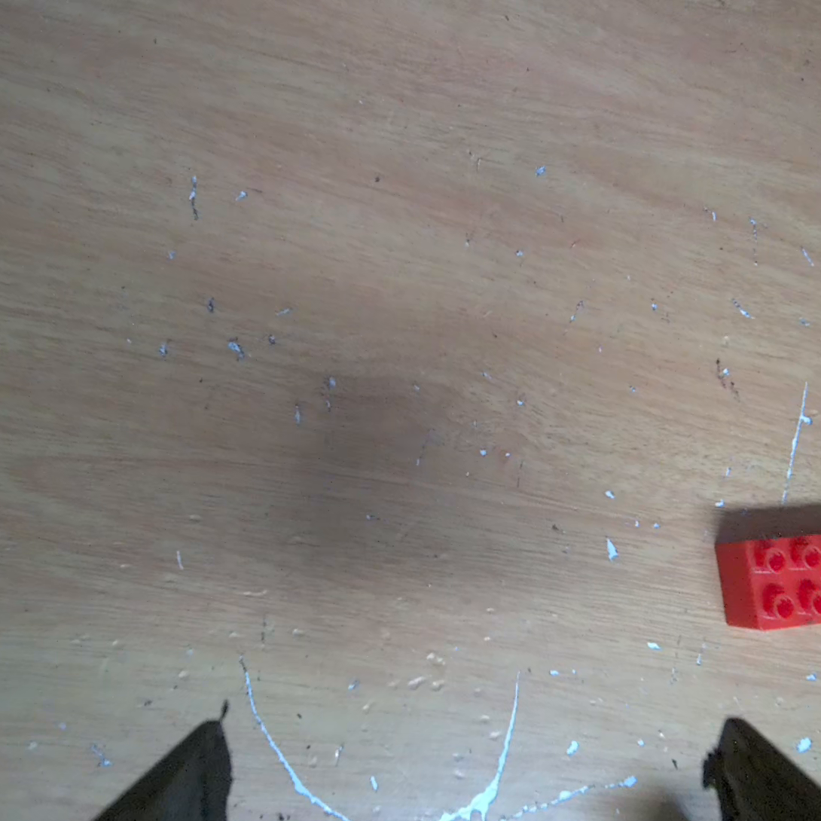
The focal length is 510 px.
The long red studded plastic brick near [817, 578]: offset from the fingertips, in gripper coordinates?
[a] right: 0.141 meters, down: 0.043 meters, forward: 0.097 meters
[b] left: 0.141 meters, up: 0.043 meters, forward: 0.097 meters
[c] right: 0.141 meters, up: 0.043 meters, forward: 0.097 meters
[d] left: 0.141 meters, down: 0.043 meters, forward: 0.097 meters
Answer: a
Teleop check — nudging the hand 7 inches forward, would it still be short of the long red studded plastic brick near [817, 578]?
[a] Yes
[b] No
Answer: b
